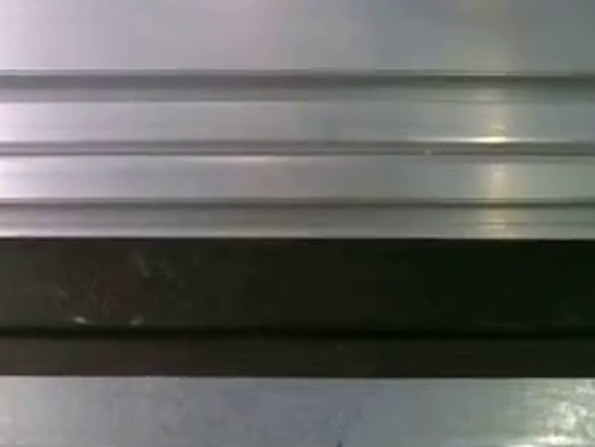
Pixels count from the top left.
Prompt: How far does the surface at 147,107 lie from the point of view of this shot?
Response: 0.256 m

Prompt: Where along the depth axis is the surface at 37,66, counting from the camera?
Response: 0.251 m

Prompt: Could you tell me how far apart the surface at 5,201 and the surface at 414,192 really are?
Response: 0.128 m

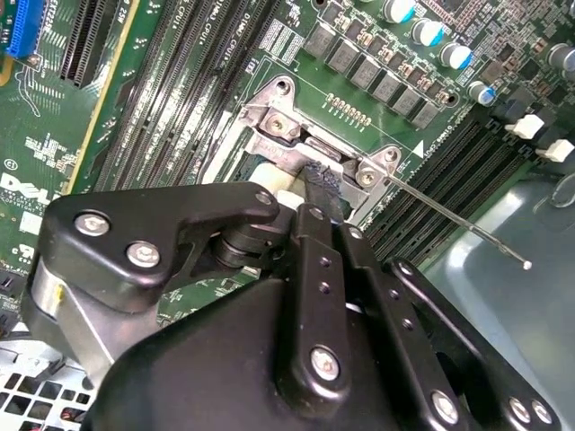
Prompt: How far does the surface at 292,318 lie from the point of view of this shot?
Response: 0.071 m

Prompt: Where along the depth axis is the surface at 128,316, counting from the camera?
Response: 0.069 m

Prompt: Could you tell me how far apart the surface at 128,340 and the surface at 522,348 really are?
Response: 0.146 m

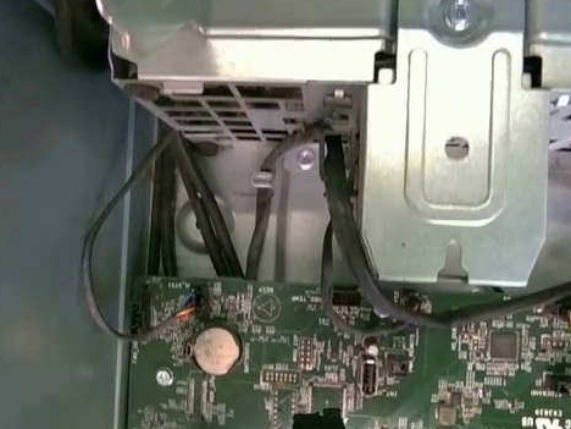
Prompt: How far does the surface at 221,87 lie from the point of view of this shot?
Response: 0.144 m

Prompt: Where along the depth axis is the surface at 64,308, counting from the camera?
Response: 0.163 m

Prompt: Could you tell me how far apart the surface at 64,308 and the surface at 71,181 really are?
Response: 0.043 m

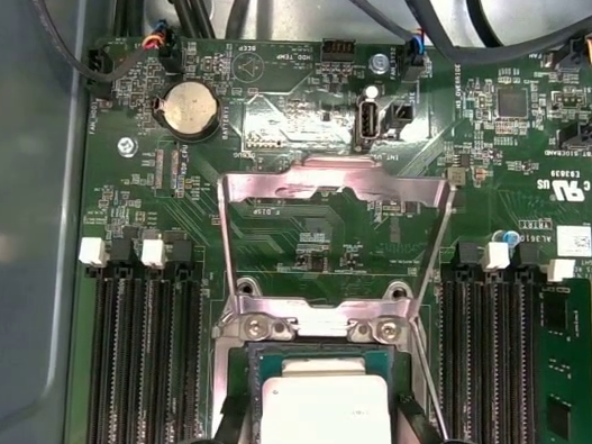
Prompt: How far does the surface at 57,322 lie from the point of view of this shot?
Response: 0.153 m

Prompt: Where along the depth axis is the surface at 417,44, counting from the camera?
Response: 0.153 m

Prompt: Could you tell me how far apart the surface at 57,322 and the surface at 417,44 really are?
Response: 0.157 m

